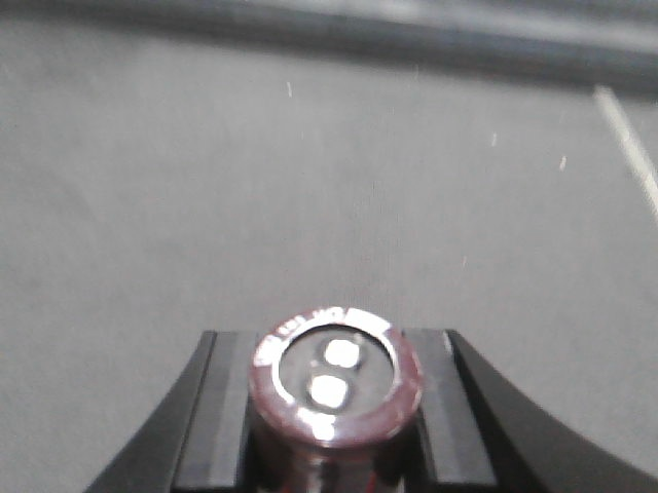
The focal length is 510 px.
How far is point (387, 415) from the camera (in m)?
0.081
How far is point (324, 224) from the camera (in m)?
0.594
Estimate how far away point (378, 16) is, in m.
0.832
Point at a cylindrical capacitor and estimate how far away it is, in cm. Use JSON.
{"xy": [336, 375], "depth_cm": 8.7}
